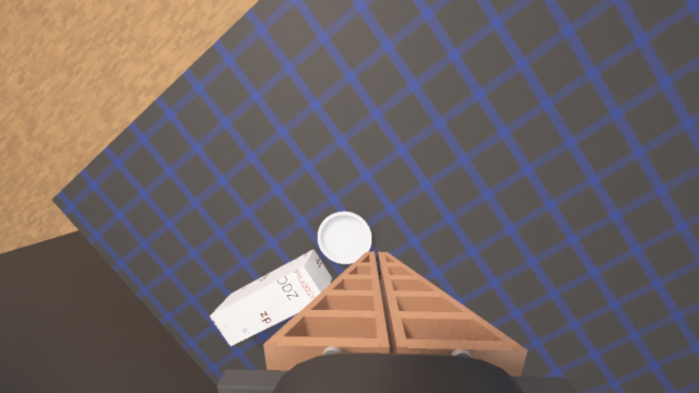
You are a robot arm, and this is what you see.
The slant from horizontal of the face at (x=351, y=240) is 0 degrees.
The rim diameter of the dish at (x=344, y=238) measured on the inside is 6 cm.
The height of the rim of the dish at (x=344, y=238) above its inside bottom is 1 cm.
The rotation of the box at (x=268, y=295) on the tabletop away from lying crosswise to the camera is 31 degrees.
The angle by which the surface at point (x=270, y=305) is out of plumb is 90 degrees.
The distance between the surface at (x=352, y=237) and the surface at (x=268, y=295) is 13 cm.
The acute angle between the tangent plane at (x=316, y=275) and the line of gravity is 1 degree.
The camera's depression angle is 77 degrees.
